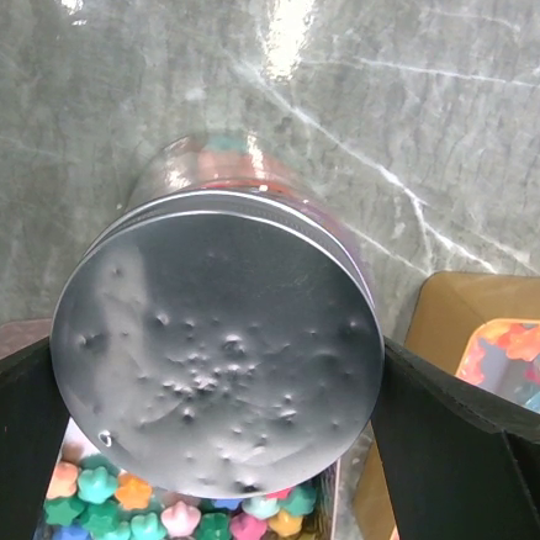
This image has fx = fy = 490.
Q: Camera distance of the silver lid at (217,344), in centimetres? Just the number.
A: 11.3
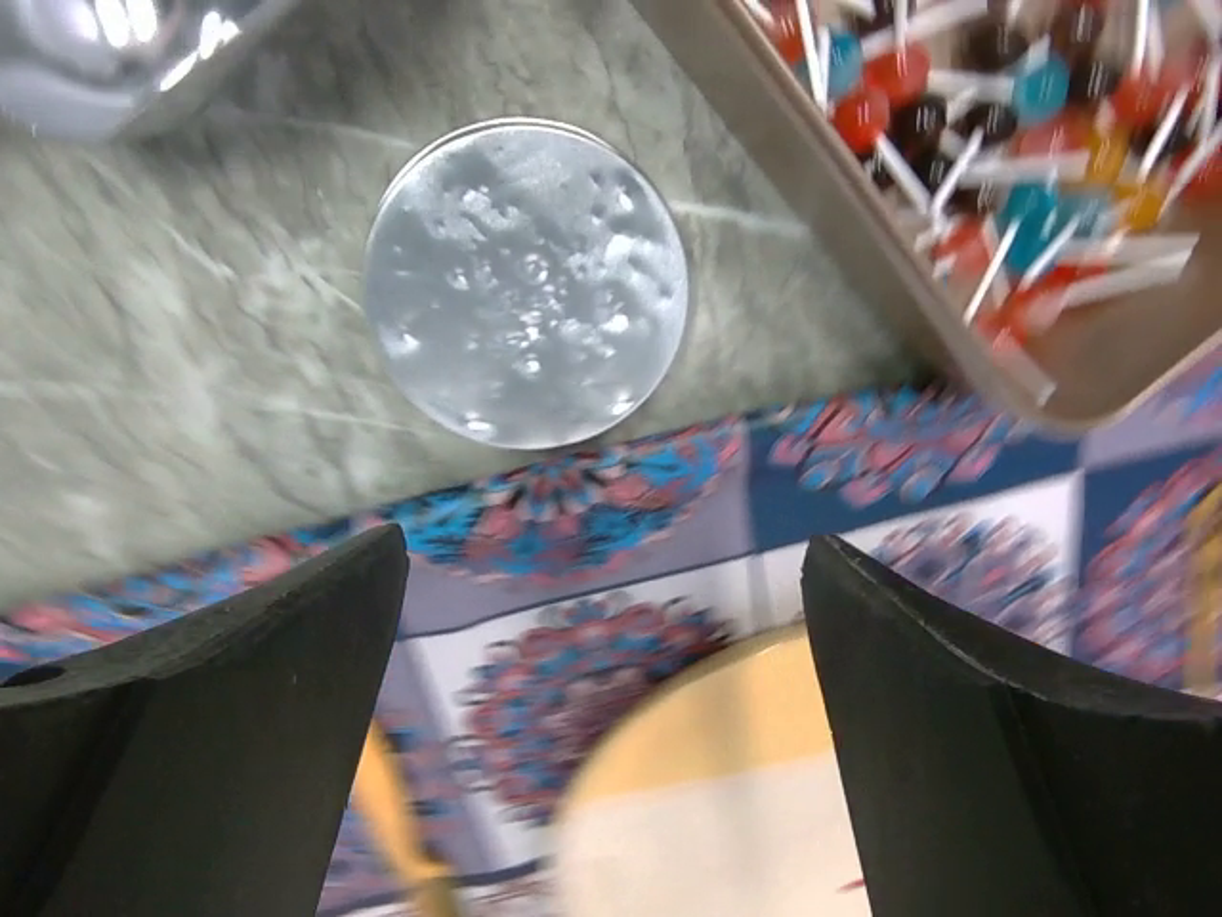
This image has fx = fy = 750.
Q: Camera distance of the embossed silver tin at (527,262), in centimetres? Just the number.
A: 19.1
